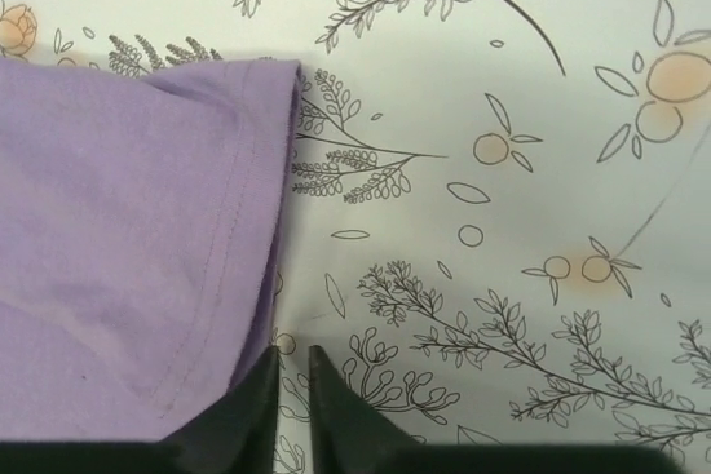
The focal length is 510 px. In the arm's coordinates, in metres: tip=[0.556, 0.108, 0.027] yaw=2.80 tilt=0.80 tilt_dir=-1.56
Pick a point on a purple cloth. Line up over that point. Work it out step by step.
Purple cloth: pixel (80, 217)
Where the gripper would land: (303, 348)
Gap right in the picture: about -0.080 m
Gap up in the picture: about 0.042 m
Picture right, in the arm's axes = (cos(yaw), sin(yaw)) = (cos(2.80), sin(2.80)) = (-0.942, 0.335)
Picture up, in the arm's axes = (-sin(yaw), cos(yaw)) = (-0.335, -0.942)
Move = gap right * picture right + gap up * picture up = -0.080 * (-0.942, 0.335) + 0.042 * (-0.335, -0.942) = (0.061, -0.066) m
Target = tip + move = (0.556, 0.108) + (0.061, -0.066) = (0.617, 0.042) m
Length of the move = sqrt(0.061^2 + (-0.066)^2) = 0.090 m
Lined up already (within 0.02 m)? 0.090 >= 0.02, so no
